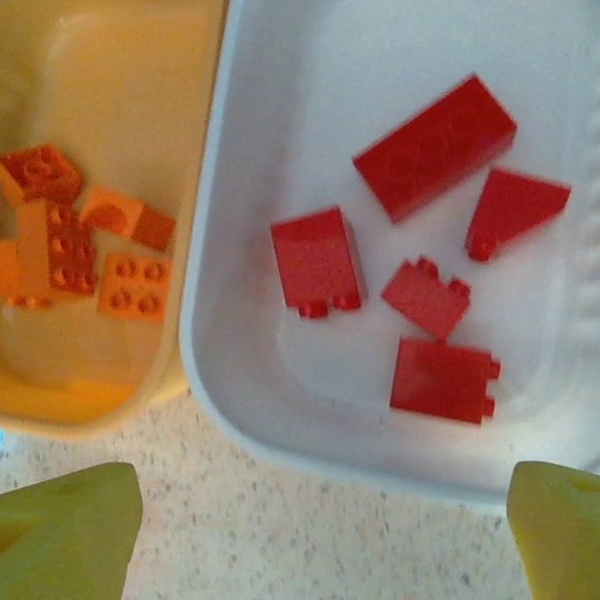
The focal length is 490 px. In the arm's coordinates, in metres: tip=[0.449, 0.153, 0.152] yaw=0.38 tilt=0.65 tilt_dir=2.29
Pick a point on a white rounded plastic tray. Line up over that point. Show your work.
White rounded plastic tray: at (595, 78)
Going straight down, the gripper lands at: (394, 423)
Gap right in the picture ≈ 0.094 m
Gap up in the picture ≈ 0.150 m
Picture right, in the arm's axes = (cos(yaw), sin(yaw)) = (cos(0.38), sin(0.38)) = (0.929, 0.371)
Picture up, in the arm's axes = (-sin(yaw), cos(yaw)) = (-0.371, 0.929)
Move = gap right × picture right + gap up × picture up = 0.094 × (0.929, 0.371) + 0.150 × (-0.371, 0.929) = (0.032, 0.174) m
New position = tip + move = (0.449, 0.153) + (0.032, 0.174) = (0.481, 0.327) m
Length of the move = √(0.032² + 0.174²) = 0.177 m
Lined up before moving (within 0.02 m)? 0.177 ≥ 0.02, so no
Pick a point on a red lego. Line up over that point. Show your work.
Red lego: at (465, 130)
Going straight down, the gripper lands at: (394, 423)
Gap right in the picture ≈ 0.037 m
Gap up in the picture ≈ 0.122 m
Picture right, in the arm's axes = (cos(yaw), sin(yaw)) = (cos(0.38), sin(0.38)) = (0.929, 0.371)
Picture up, in the arm's axes = (-sin(yaw), cos(yaw)) = (-0.371, 0.929)
Move = gap right × picture right + gap up × picture up = 0.037 × (0.929, 0.371) + 0.122 × (-0.371, 0.929) = (-0.011, 0.127) m
New position = tip + move = (0.449, 0.153) + (-0.011, 0.127) = (0.438, 0.280) m
Length of the move = √((-0.011)² + 0.127²) = 0.127 m
Lined up before moving (within 0.02 m)? 0.127 ≥ 0.02, so no
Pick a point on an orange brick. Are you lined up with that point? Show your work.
Orange brick: at (134, 286)
Going straight down, the gripper lands at: (394, 423)
Gap right in the picture ≈ -0.121 m
Gap up in the picture ≈ 0.064 m
Picture right, in the arm's axes = (cos(yaw), sin(yaw)) = (cos(0.38), sin(0.38)) = (0.929, 0.371)
Picture up, in the arm's axes = (-sin(yaw), cos(yaw)) = (-0.371, 0.929)
Move = gap right × picture right + gap up × picture up = -0.121 × (0.929, 0.371) + 0.064 × (-0.371, 0.929) = (-0.136, 0.015) m
New position = tip + move = (0.449, 0.153) + (-0.136, 0.015) = (0.313, 0.168) m
Length of the move = √((-0.136)² + 0.015²) = 0.137 m
Lined up (within 0.02 m)? 0.137 ≥ 0.02, so no
